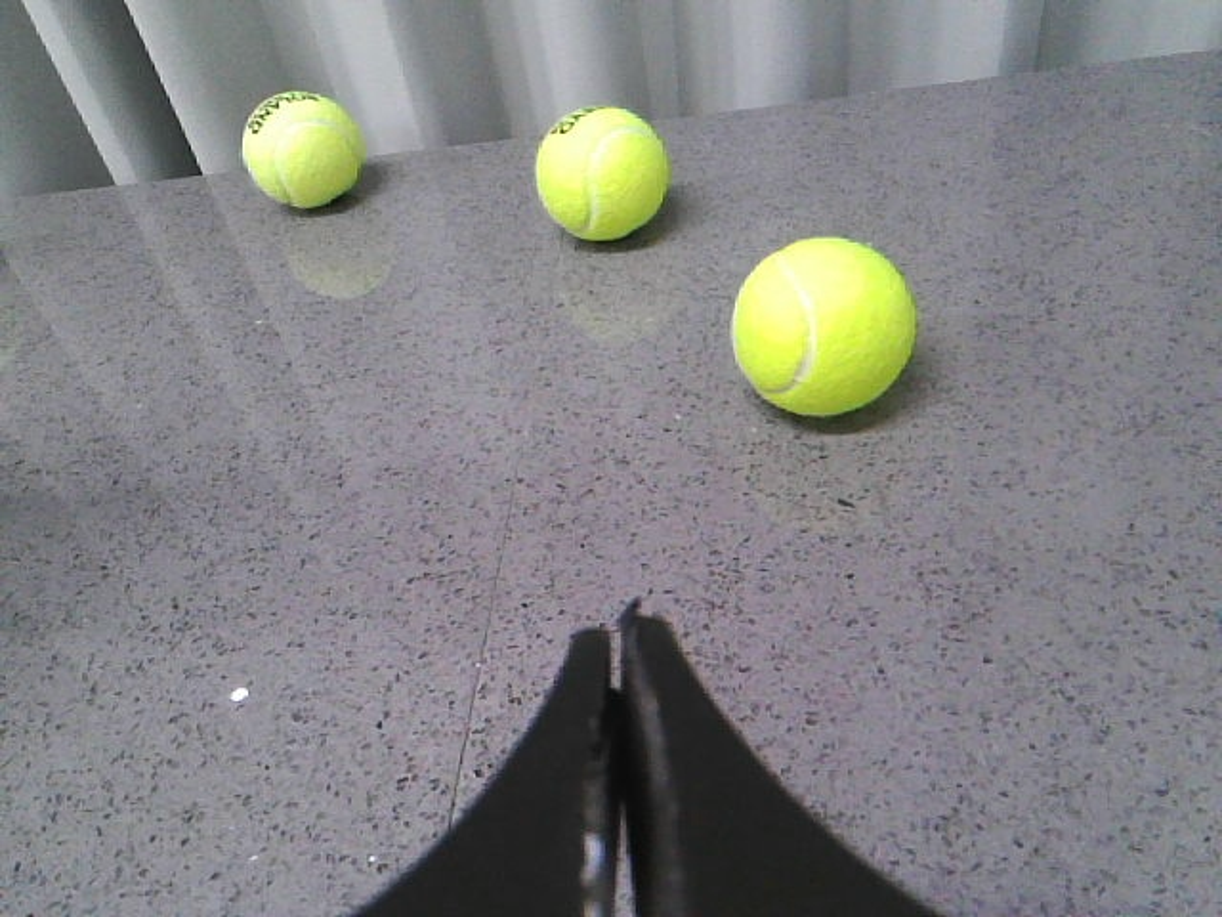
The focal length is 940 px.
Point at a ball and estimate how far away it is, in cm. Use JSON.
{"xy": [825, 310], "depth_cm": 33.0}
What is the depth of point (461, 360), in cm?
43.5
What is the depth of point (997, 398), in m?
0.362
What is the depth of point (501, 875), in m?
0.066
